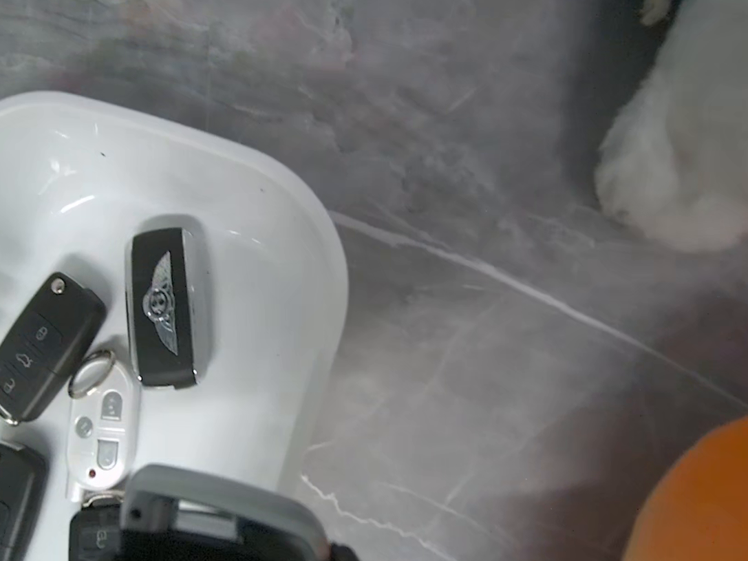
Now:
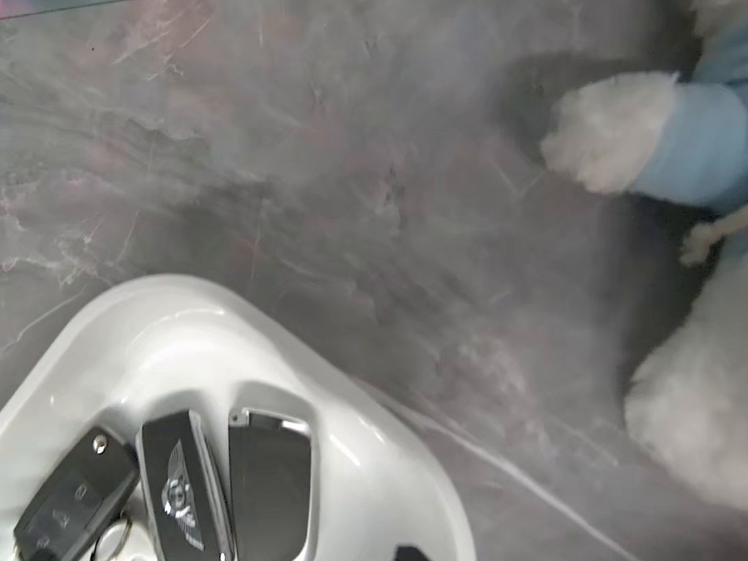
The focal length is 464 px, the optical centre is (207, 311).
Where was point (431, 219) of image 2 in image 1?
[383, 36]
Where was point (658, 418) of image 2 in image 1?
[627, 178]
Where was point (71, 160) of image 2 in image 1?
[10, 46]
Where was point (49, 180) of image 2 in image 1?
out of view
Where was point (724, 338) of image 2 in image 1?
[686, 70]
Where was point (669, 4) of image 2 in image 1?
out of view
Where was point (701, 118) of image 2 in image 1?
out of view
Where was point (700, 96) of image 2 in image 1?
out of view
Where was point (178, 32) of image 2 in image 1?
out of view
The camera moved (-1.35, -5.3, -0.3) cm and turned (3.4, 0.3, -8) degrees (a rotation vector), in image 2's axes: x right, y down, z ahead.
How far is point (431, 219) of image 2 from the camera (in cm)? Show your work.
In image 1: (383, 36)
Lens distortion: small, but non-square pixels can throw off triangulation
Depth ≈ 22.7 cm
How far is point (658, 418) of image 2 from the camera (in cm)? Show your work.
In image 1: (627, 178)
Lens distortion: small, but non-square pixels can throw off triangulation
Depth ≈ 17.7 cm
